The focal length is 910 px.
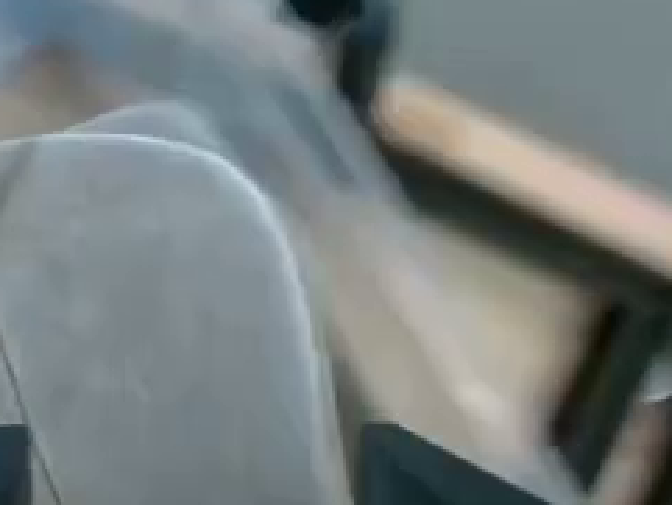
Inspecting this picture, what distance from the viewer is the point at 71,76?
32.4 centimetres

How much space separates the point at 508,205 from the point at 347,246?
0.214ft

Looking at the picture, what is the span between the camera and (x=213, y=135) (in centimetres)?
34.0

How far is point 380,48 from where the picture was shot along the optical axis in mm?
326

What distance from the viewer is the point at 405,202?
36.2 centimetres

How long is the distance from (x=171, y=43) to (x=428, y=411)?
17.4cm

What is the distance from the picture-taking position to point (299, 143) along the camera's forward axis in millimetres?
349

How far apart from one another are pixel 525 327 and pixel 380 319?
0.206 feet

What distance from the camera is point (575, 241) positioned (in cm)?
38.8

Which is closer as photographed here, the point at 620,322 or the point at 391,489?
the point at 391,489

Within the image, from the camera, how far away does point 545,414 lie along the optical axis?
395 mm

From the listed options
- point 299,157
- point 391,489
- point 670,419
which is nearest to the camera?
point 391,489

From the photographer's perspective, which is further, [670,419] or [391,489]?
[670,419]

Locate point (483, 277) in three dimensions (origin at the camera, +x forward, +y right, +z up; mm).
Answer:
(382, 56, -11)

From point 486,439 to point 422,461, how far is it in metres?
0.297

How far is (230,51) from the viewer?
1.112 ft

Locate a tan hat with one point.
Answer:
(132, 352)

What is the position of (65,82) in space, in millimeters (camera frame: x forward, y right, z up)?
(324, -98, 62)
